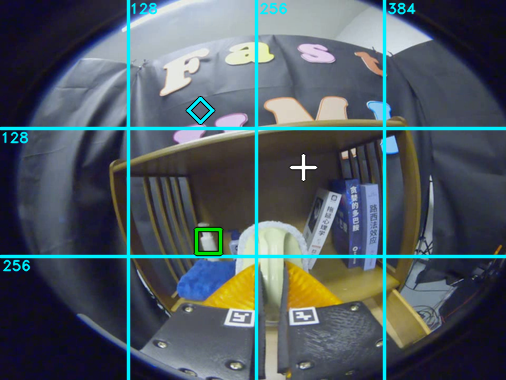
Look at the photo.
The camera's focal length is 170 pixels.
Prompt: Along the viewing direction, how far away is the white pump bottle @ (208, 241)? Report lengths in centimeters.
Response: Estimated at 51.4 cm.

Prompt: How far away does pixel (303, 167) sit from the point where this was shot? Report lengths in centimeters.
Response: Roughly 56.9 cm.

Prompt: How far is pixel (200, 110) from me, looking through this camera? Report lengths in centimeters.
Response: Roughly 61.2 cm.

